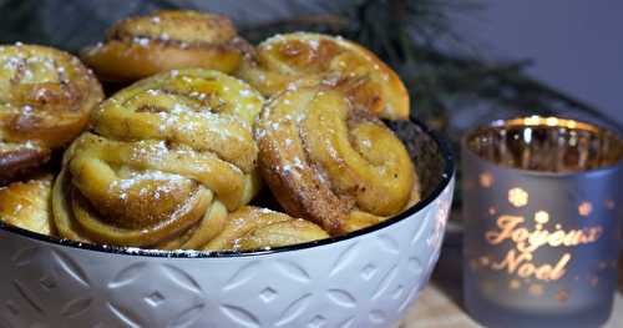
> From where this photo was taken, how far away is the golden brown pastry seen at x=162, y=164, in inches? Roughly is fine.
Somewhere near 20 inches.
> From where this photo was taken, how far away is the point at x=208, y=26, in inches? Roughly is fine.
Somewhere near 24 inches.
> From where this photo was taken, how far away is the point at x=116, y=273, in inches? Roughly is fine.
Somewhere near 19 inches.
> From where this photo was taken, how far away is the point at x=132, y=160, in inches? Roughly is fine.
Somewhere near 20 inches.
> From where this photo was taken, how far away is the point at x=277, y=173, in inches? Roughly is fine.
Somewhere near 21 inches.
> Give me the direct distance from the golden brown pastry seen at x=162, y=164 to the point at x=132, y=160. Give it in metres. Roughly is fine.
That's roughly 0.01 metres.
